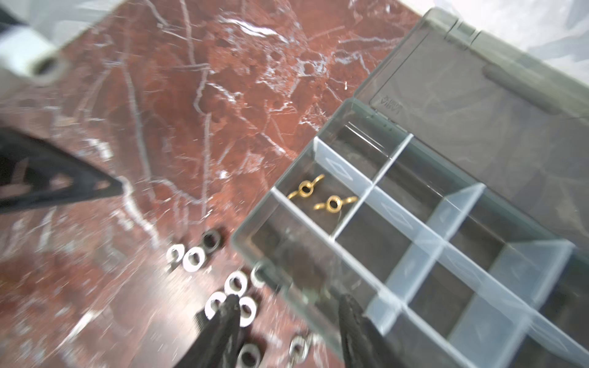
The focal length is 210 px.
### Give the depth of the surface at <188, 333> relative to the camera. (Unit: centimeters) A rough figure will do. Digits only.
23

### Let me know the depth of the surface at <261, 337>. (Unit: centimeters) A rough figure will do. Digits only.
23

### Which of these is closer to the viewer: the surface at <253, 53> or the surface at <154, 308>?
surface at <154, 308>

